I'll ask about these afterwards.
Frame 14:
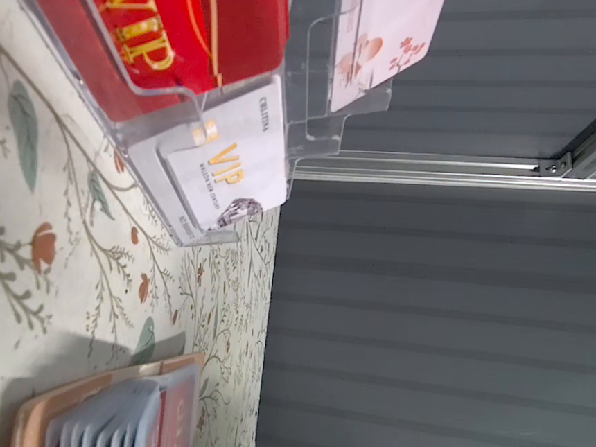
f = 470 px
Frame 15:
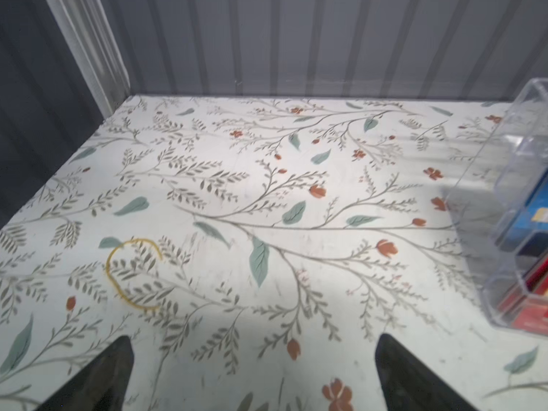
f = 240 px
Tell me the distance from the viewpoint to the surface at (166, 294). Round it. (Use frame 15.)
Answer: 17cm
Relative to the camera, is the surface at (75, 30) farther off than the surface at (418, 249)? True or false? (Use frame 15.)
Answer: True
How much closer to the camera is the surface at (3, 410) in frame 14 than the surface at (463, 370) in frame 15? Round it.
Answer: 5cm
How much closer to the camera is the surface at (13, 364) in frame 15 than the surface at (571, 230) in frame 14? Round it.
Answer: 72cm
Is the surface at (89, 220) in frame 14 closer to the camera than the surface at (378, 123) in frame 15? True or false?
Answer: True
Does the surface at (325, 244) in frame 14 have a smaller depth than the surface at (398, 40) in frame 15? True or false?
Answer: False
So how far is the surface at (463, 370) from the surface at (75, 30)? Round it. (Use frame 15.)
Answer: 53cm
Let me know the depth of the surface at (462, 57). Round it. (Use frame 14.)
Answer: 66cm
